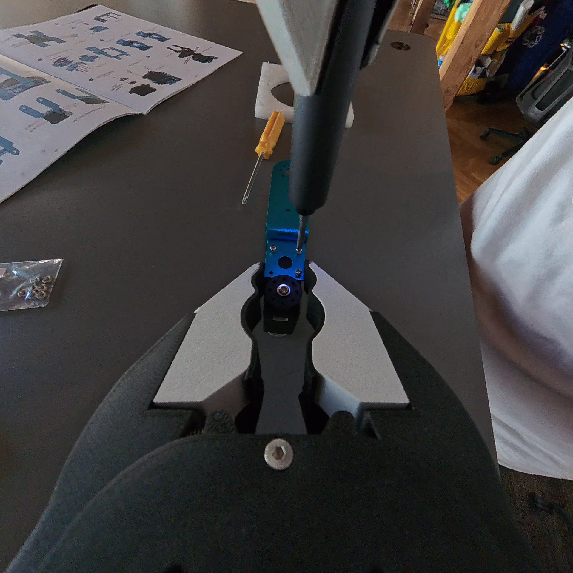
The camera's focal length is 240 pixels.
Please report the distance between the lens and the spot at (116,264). approx. 18.2 cm
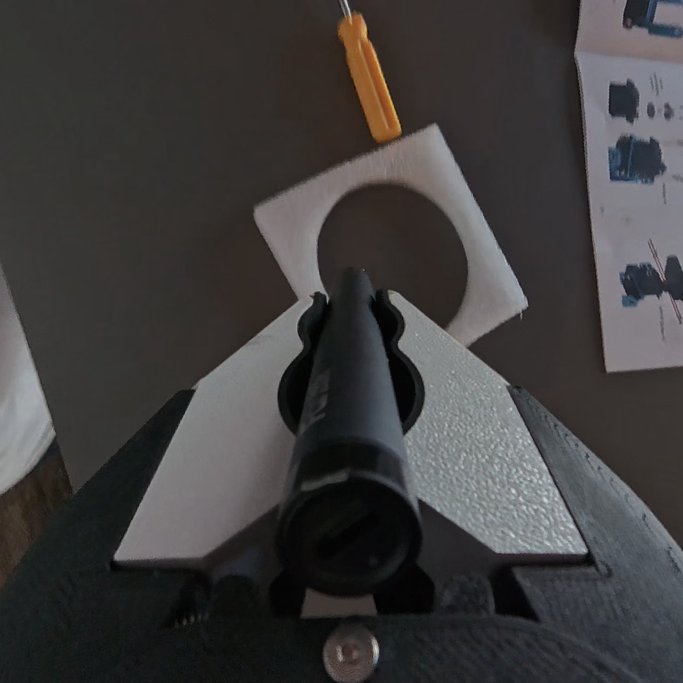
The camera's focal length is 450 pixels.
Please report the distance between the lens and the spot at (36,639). approx. 5.7 cm
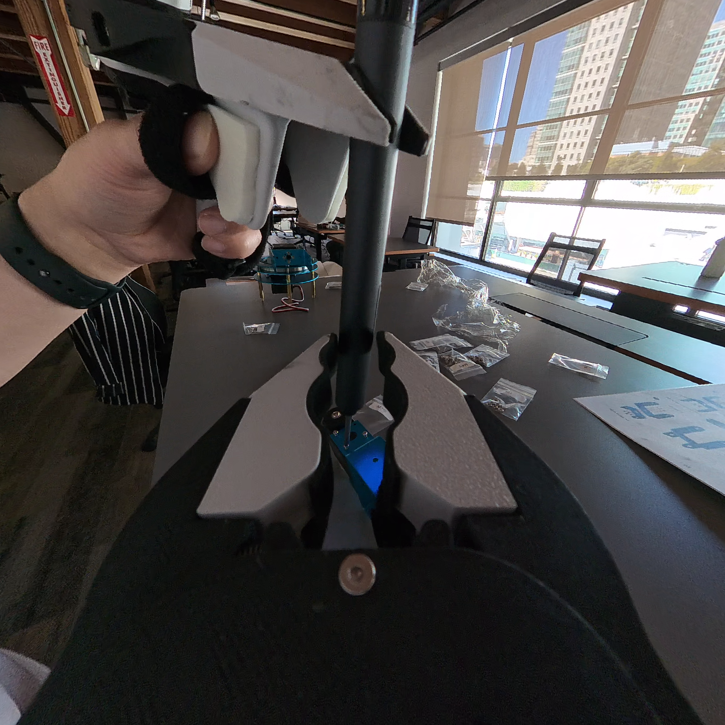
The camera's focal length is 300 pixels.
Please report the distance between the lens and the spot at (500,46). approx. 354.5 cm
